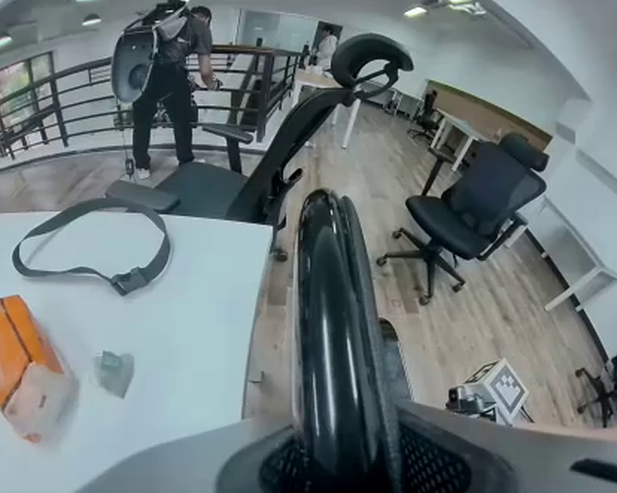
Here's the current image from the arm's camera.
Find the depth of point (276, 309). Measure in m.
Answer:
1.118 m
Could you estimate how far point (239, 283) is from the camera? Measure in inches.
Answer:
12.1 in
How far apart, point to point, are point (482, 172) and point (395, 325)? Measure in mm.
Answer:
1183 mm
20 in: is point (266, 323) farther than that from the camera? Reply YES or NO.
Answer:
YES
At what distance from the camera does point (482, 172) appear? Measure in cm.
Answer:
122.6 cm
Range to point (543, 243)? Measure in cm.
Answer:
211.5 cm
